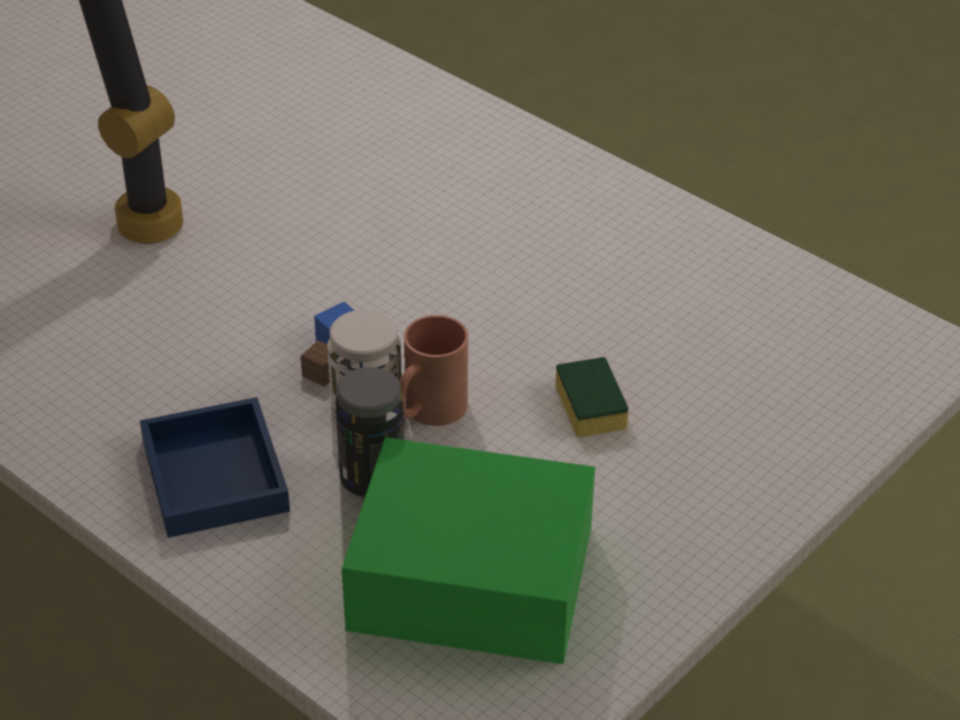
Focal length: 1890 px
How much distance separates the camera from the cube near x=316, y=364? [m]
=> 2.06 m
what is distance of the tray near x=214, y=467 to the camera
[m]
=> 1.97 m
From where this photo was taken, how far away is the mug near x=435, y=370? [m]
=> 1.98 m
The spot at pixel x=34, y=177 is it farther from camera than the sponge near x=591, y=397? Reply YES or NO.
=> YES
Tell me how far into the scene the spot at pixel x=390, y=515 sits, measured from the camera. [m]
=> 1.80 m
Please determine whether the spot at pixel x=815, y=558 is closer to the camera than the spot at pixel x=220, y=462. Reply YES or NO.
=> NO
